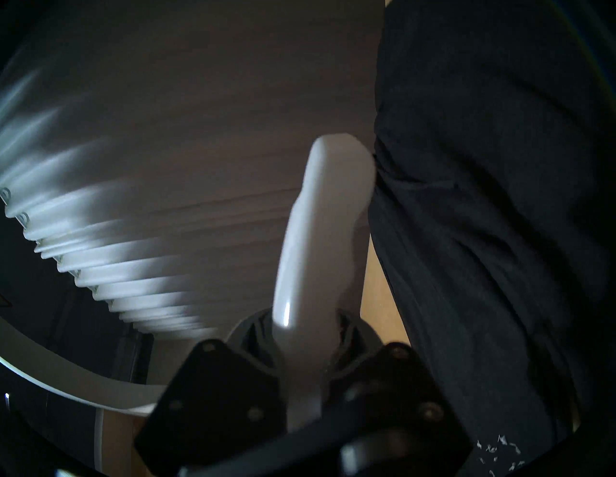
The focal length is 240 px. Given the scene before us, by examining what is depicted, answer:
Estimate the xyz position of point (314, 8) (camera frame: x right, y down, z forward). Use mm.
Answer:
(35, -784, 676)

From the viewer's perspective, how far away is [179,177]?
1082mm

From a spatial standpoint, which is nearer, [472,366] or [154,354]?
[472,366]

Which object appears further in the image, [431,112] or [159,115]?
[159,115]

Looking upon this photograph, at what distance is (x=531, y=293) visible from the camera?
5.00 inches

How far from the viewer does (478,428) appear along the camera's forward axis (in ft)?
0.626

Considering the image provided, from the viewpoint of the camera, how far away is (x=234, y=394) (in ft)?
0.194

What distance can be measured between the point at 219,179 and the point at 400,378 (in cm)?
118.1

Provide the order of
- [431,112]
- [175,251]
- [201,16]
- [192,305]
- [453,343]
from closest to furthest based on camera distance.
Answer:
1. [431,112]
2. [453,343]
3. [201,16]
4. [175,251]
5. [192,305]

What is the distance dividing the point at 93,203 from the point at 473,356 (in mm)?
1639

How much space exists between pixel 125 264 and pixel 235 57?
1467 mm

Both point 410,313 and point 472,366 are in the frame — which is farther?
point 410,313

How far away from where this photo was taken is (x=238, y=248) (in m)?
1.451

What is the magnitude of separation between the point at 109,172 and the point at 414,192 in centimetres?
134.8

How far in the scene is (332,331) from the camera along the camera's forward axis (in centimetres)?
8.6

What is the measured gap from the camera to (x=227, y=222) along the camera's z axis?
127.2 centimetres

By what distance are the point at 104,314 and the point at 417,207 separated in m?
2.941

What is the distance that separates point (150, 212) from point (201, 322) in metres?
1.363

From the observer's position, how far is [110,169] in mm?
1005

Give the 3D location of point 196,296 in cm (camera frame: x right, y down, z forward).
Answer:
(-86.6, 48.4, 181.3)

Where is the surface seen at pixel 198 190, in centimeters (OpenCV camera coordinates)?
(-53.2, -23.0, 113.9)

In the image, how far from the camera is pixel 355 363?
0.234 feet

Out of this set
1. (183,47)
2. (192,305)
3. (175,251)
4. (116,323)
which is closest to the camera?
(183,47)
